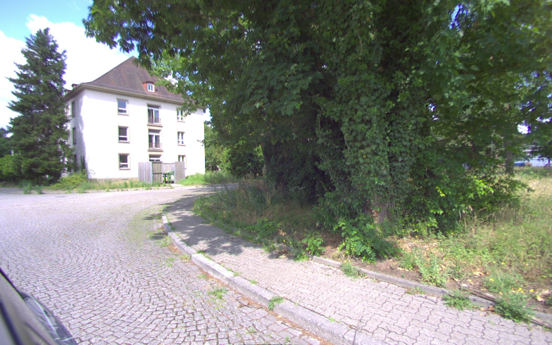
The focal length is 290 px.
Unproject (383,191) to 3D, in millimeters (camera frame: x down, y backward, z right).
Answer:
(330, -4889, 1910)

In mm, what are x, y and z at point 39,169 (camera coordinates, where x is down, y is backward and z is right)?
(-192, -30766, -24895)

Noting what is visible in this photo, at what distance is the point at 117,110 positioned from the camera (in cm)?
3734

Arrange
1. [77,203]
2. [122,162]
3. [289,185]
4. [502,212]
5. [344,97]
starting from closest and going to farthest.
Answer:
[344,97] < [502,212] < [289,185] < [77,203] < [122,162]

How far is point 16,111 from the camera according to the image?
99.7ft

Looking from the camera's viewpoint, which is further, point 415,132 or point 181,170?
point 181,170

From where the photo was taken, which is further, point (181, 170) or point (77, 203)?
point (181, 170)

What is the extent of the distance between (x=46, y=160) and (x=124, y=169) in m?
8.49

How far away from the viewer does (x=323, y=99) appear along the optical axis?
478 centimetres

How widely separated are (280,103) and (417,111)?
2283 mm

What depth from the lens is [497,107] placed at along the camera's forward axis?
623cm

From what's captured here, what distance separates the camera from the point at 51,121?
32.0 metres

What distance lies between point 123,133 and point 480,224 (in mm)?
44056

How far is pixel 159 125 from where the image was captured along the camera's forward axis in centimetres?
4167

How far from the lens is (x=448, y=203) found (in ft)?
17.2

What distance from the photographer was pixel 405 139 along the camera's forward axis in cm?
490

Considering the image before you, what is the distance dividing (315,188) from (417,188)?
4.51 metres

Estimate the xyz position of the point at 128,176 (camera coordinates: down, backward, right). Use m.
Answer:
(0.59, -38.25, -19.04)

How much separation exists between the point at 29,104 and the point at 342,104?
1512 inches

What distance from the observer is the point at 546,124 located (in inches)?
223

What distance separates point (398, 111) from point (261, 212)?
14.9ft

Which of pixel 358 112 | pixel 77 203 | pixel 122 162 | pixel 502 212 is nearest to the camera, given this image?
pixel 358 112

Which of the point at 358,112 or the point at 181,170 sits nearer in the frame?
the point at 358,112
